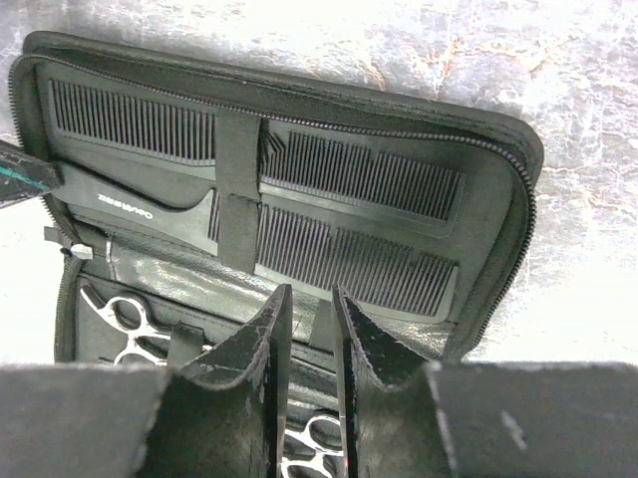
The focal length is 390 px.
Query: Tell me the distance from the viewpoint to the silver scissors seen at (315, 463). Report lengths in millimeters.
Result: Approximately 207mm.
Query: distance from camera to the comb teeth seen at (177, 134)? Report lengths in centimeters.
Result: Depth: 16cm.
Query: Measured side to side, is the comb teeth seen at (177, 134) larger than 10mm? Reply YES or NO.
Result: YES
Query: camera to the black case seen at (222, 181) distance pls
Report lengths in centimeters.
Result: Depth: 17cm.
